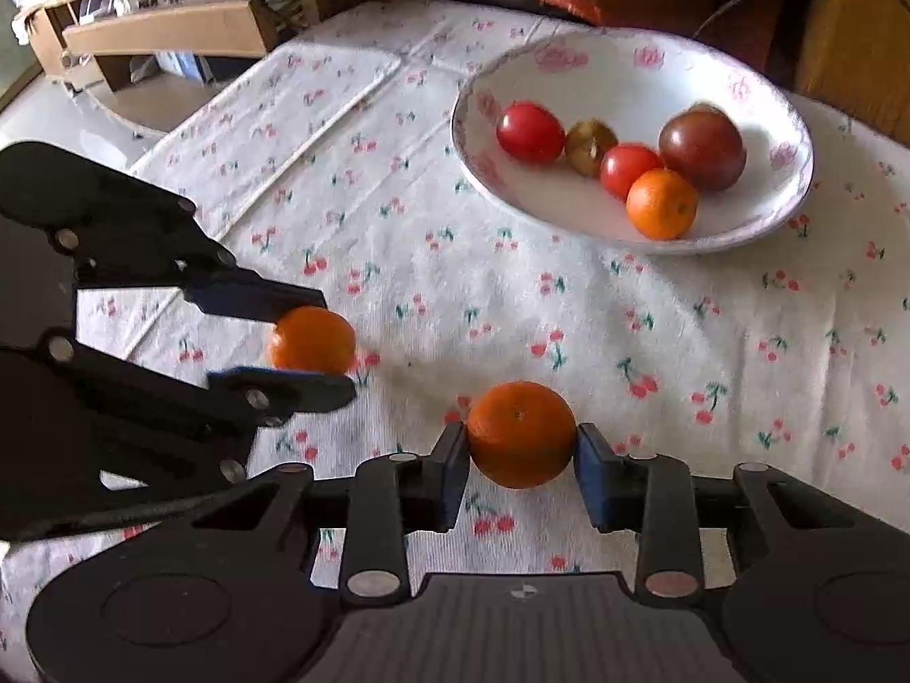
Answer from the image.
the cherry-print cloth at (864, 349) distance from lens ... 18.7 centimeters
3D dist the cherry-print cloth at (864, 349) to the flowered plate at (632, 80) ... 20.1 centimeters
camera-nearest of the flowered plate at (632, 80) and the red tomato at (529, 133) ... the red tomato
